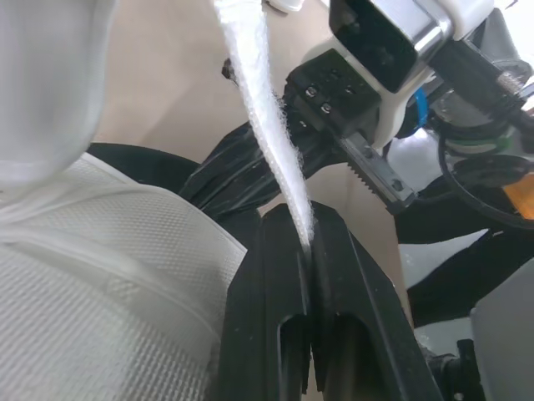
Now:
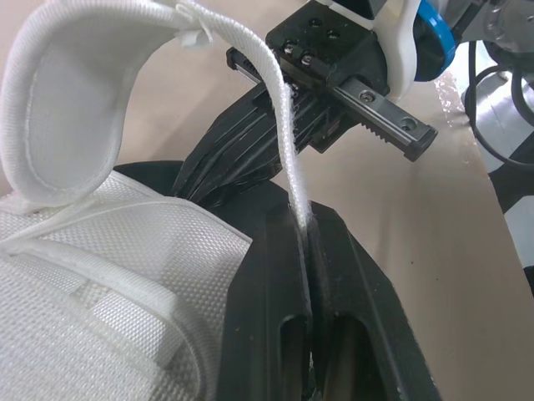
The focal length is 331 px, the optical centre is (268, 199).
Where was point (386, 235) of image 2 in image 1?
hidden
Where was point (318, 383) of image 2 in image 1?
on the gripper
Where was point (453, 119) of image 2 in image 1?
hidden
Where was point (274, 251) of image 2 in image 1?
on the gripper
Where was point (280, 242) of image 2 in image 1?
on the gripper
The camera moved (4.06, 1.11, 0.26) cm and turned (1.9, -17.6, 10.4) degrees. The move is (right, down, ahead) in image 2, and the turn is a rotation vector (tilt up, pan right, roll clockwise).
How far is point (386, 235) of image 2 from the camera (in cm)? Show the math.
Same point in image 1: hidden, so can't triangulate
Estimated depth ≈ 20.9 cm
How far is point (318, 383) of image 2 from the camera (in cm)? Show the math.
Same point in image 1: it moves with the camera, so can't triangulate
Estimated depth ≈ 6.5 cm
